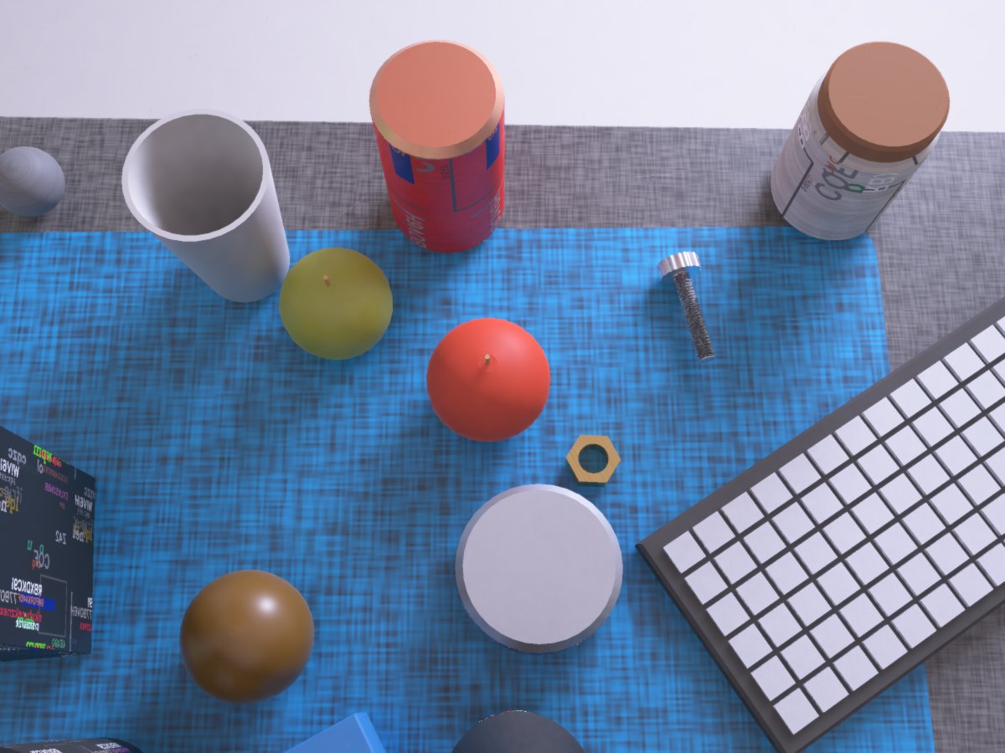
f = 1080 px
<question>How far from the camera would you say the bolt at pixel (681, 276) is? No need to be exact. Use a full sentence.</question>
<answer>From where the picture was taken, the bolt at pixel (681, 276) is about 24in away.</answer>
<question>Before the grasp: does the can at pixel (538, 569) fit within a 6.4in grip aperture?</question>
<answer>yes</answer>
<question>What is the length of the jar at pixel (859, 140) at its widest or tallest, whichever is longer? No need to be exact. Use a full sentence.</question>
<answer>In the real world, the longest dimension of the jar at pixel (859, 140) is about 5in.</answer>
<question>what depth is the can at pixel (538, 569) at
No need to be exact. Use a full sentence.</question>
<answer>In camera coordinates, the can at pixel (538, 569) has a depth of 21in.</answer>
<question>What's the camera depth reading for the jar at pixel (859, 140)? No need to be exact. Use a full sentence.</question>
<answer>In camera coordinates, the jar at pixel (859, 140) has a depth of 21in.</answer>
